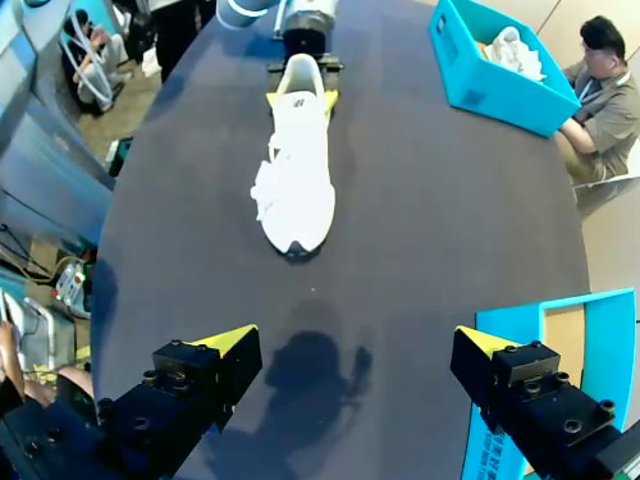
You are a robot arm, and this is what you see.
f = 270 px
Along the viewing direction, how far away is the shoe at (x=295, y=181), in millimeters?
About 321 mm.
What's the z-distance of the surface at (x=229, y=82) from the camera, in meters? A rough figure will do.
It's roughly 0.47 m from the lens.
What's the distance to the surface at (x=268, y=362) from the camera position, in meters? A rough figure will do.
Maybe 0.33 m.
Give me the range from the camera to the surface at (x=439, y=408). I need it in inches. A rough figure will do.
12 in or so.
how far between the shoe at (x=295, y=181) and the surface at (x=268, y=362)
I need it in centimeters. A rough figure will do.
Straight line: 24 cm.
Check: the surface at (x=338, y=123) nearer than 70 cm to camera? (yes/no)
Yes.
